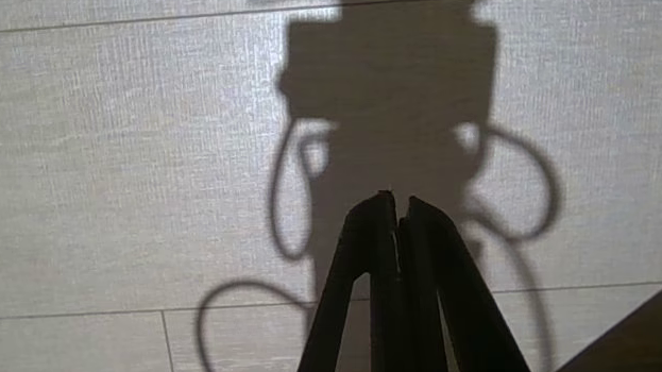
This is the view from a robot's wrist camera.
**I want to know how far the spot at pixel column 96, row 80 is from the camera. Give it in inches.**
17.6 inches

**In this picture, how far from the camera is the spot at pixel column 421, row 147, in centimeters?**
45.4 centimeters

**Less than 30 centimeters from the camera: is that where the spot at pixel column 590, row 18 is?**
no

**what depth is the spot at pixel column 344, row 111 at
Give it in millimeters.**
449 millimeters

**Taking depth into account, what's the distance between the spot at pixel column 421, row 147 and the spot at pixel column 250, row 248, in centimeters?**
13.4 centimeters

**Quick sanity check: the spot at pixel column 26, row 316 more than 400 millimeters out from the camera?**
yes

